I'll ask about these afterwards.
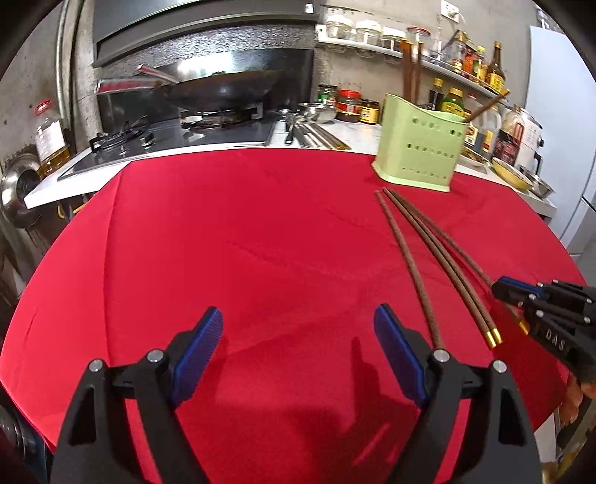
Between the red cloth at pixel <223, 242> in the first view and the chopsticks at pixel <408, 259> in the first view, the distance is eighteen centimetres.
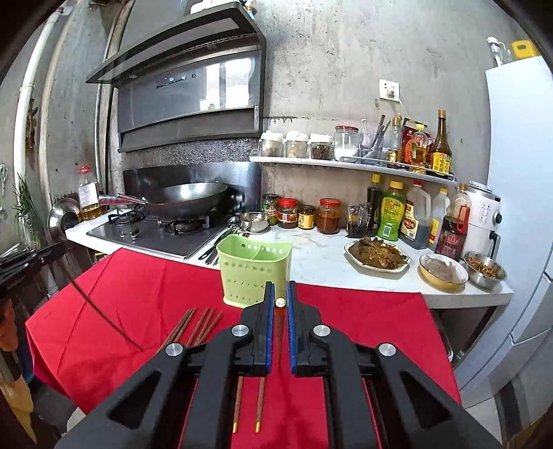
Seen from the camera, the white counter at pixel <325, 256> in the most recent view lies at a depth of sixty-seven centimetres.
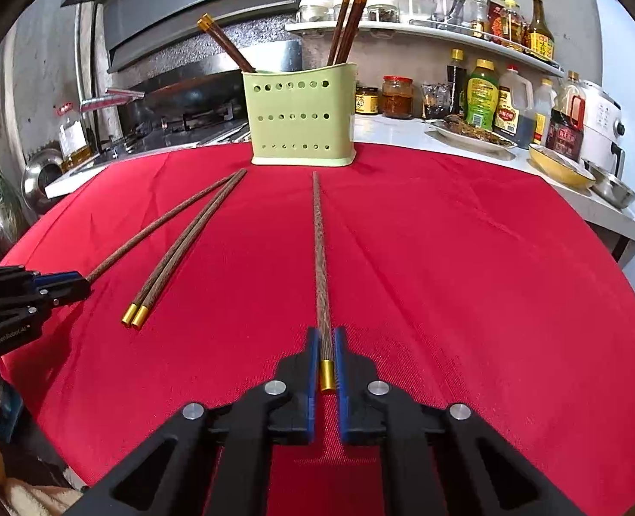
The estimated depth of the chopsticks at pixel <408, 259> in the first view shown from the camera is twenty centimetres.
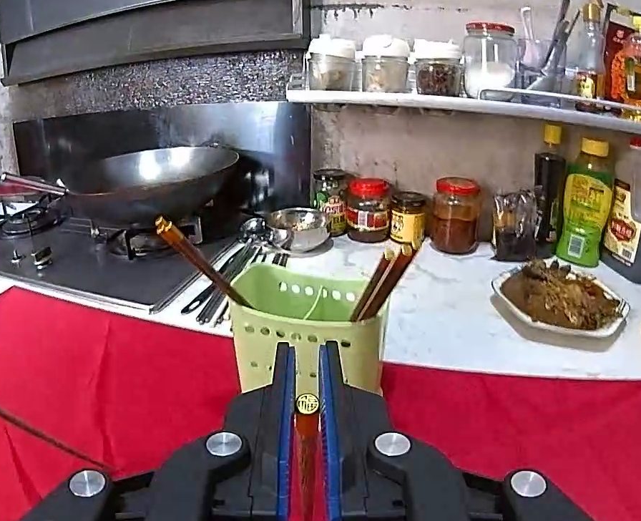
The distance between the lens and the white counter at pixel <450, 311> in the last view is sixty-two centimetres.
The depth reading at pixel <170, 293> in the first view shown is seventeen centimetres.
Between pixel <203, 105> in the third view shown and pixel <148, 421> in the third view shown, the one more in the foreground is pixel <148, 421> in the third view shown.
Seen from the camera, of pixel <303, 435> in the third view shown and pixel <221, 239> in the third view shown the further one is pixel <221, 239> in the third view shown.
